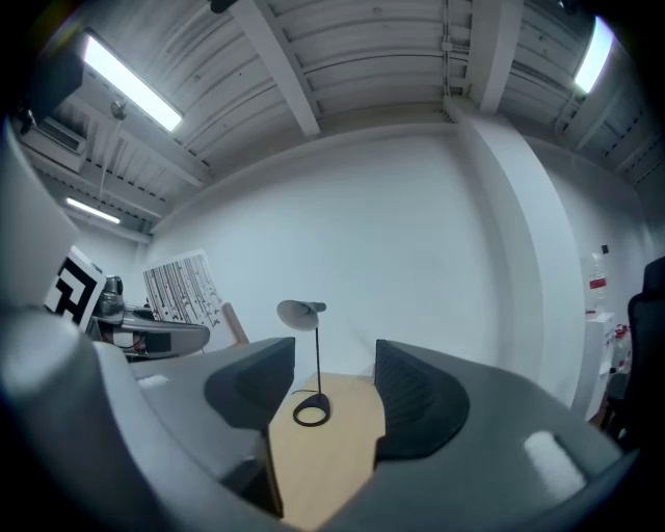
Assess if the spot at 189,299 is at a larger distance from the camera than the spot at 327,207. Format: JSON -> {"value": false}
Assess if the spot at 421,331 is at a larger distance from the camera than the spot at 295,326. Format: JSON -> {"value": true}
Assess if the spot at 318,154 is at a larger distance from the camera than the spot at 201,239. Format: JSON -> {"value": false}
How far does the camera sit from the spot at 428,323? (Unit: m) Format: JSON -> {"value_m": 0.778}
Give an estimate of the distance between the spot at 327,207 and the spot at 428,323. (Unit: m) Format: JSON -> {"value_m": 1.013}
